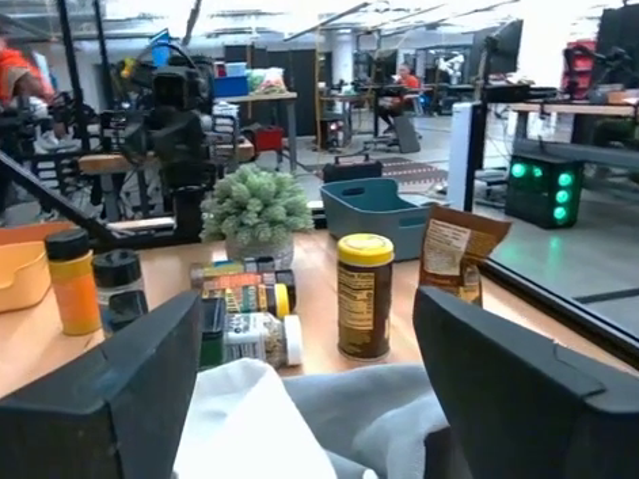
the yellow-lidded jar at <366, 250> forward distance from tips along the tool axis:
261 mm
the yellow-lidded jar at <366, 250> left/right from fingers:
right by 79 mm
jaw tip to the lid at <117, 267> distance:
302 mm
